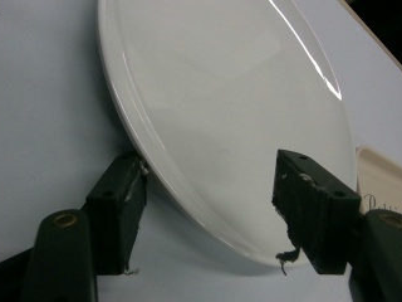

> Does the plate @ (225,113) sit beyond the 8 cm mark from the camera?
yes
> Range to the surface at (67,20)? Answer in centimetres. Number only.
10.5
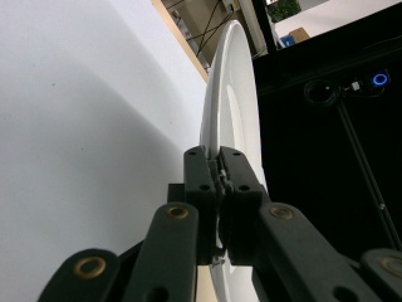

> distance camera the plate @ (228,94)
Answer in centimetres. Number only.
24.0
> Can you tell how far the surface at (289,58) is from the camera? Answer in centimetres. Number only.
135.9
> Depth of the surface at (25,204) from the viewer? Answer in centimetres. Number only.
12.4
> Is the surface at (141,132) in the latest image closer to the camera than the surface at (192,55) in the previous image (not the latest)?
no
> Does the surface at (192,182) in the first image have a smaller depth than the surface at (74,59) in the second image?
yes
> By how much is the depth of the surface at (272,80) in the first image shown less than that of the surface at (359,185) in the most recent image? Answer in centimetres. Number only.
114.7
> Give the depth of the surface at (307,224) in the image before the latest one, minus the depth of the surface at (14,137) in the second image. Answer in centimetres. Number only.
-4.9
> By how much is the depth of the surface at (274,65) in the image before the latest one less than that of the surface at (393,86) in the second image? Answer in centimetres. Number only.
108.4
